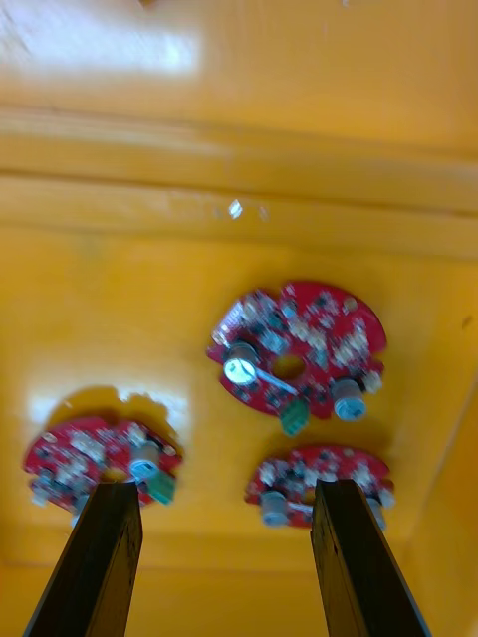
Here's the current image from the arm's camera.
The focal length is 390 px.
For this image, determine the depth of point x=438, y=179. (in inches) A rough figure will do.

approx. 7 inches

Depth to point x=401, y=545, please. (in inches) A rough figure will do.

approx. 11 inches

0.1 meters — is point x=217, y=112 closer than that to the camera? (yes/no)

no

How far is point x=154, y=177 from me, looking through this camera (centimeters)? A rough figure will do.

approx. 18 centimeters

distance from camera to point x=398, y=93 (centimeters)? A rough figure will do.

approx. 17 centimeters

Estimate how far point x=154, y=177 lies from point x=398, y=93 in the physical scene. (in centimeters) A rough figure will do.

approx. 11 centimeters

